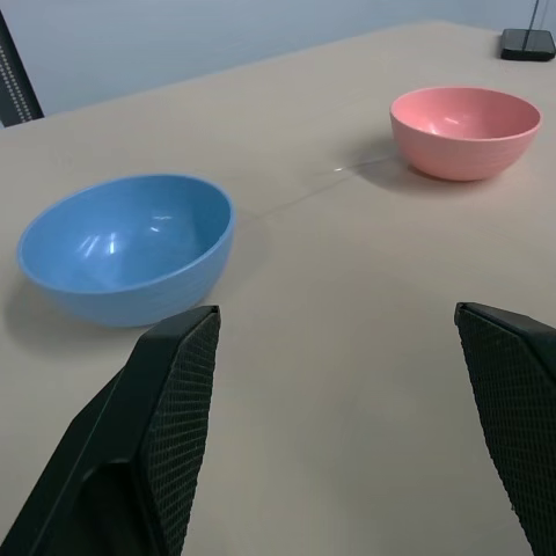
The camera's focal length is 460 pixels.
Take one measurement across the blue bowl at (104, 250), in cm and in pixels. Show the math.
Actual size ≈ 13.0 cm
Opposite edges: (16, 250), (231, 250)
Size in pixels = 231 − 16 = 215 px
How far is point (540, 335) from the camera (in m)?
0.076
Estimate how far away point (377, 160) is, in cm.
45.7
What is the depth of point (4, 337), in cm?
29.9
